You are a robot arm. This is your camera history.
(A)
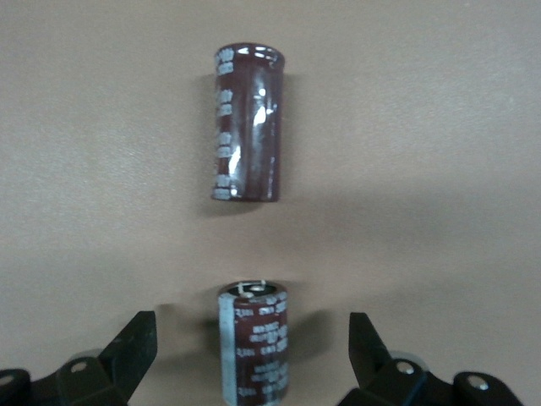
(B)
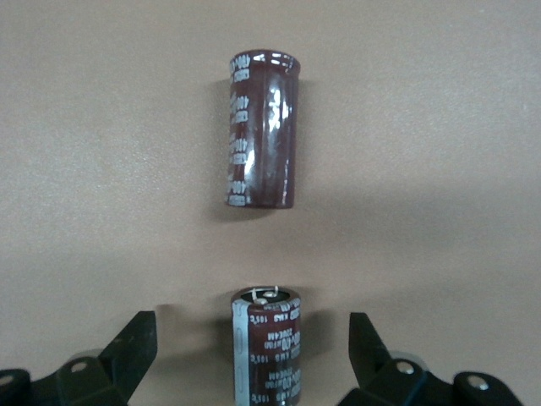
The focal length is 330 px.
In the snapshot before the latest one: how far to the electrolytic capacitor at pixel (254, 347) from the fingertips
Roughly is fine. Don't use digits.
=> Three centimetres.
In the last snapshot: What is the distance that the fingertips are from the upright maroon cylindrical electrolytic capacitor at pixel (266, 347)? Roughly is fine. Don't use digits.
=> Four centimetres.
